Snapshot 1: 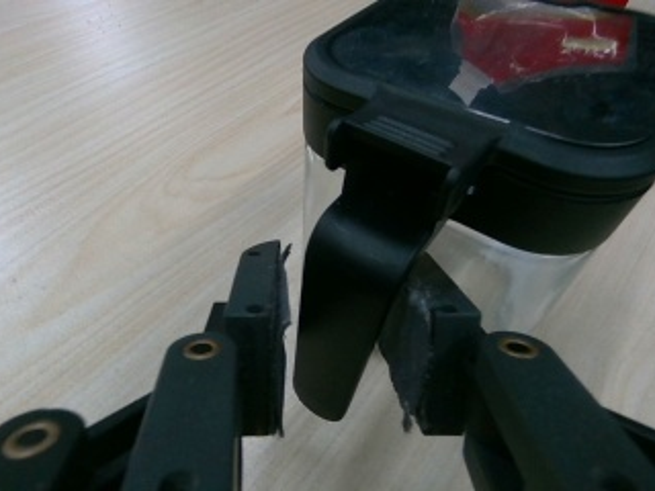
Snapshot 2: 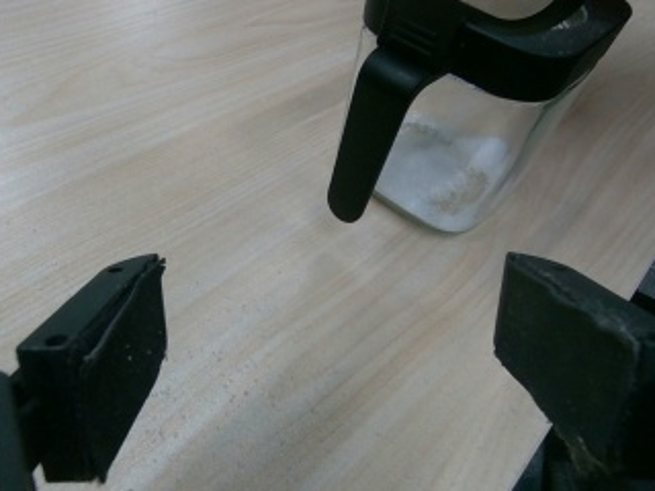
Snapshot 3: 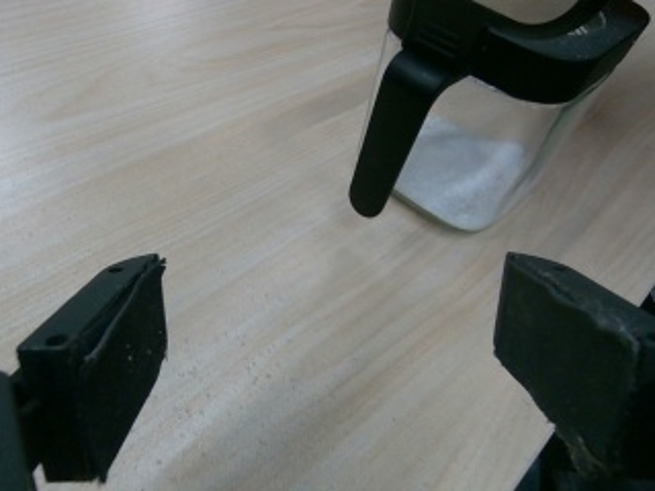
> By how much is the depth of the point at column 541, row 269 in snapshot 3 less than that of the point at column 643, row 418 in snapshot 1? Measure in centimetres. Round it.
5cm
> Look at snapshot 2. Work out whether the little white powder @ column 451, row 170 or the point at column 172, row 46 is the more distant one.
the point at column 172, row 46
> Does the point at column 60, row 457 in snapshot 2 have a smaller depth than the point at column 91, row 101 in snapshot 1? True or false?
true
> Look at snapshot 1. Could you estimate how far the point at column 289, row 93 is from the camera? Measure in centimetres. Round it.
26cm
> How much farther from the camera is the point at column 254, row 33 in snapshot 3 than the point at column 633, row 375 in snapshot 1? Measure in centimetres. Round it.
14cm
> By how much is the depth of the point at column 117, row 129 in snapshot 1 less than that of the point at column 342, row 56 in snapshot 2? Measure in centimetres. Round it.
6cm
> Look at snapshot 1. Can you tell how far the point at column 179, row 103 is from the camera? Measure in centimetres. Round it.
24cm
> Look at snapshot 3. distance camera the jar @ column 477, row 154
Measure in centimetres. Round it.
17cm
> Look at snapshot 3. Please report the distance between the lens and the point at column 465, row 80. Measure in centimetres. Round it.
15cm
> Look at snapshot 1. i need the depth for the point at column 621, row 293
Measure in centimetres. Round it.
17cm
